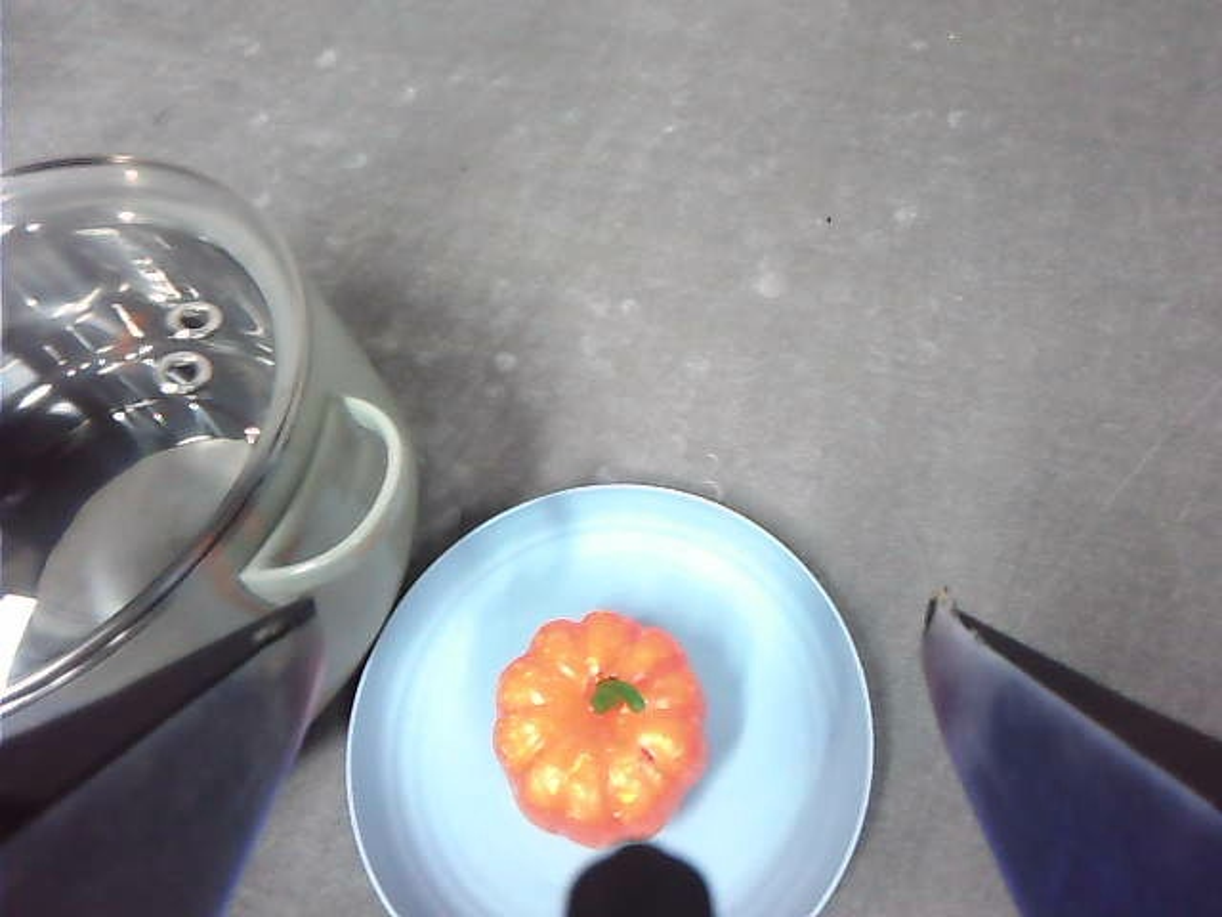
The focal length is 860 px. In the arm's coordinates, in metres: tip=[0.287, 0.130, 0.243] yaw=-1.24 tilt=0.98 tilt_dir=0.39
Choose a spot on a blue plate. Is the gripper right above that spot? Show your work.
Blue plate: pixel (770, 822)
Going straight down, the gripper lands at: (669, 873)
Gap right in the picture ~ 0.039 m
Gap up in the picture ~ 0.017 m
Picture right, in the arm's axes = (cos(yaw), sin(yaw)) = (cos(-1.24), sin(-1.24)) = (0.325, -0.946)
Picture up, in the arm's axes = (-sin(yaw), cos(yaw)) = (0.946, 0.325)
Move = gap right * picture right + gap up * picture up = 0.039 * (0.325, -0.946) + 0.017 * (0.946, 0.325) = (0.029, -0.031) m
Goal = tip + move = (0.287, 0.130) + (0.029, -0.031) = (0.316, 0.099) m
Length of the move = sqrt(0.029**2 + (-0.031)**2) = 0.042 m
Lined up (within 0.02 m)? 0.042 >= 0.02, so no
